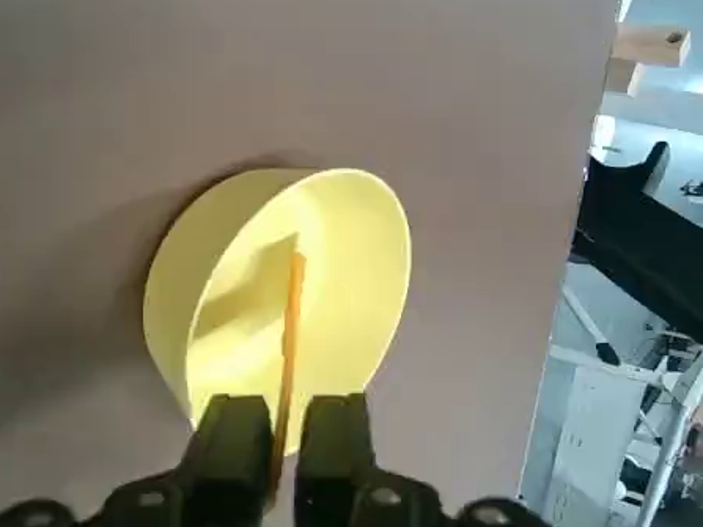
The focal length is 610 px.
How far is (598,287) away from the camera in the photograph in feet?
9.661

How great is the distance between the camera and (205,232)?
0.201m

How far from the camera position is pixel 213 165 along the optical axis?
0.741ft

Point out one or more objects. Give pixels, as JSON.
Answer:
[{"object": "yellow cup", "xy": [279, 301]}, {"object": "orange stick", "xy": [285, 356]}]

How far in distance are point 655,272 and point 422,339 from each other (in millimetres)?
568

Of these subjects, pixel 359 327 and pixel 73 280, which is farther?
pixel 359 327

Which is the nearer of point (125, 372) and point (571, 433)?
point (125, 372)

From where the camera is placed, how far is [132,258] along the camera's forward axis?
8.40 inches

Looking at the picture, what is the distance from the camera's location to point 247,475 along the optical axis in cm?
11.1

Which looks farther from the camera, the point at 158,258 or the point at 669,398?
the point at 669,398

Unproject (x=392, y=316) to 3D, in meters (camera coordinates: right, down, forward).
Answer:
(0.018, 0.024, 0.276)

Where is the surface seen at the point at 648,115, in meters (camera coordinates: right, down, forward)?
(0.867, -0.433, 1.780)

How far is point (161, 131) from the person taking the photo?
0.205 metres

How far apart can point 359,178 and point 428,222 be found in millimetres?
141

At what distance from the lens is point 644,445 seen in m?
2.733

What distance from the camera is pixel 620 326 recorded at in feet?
11.426

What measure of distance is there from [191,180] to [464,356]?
301 mm

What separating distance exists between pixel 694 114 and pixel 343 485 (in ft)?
6.315
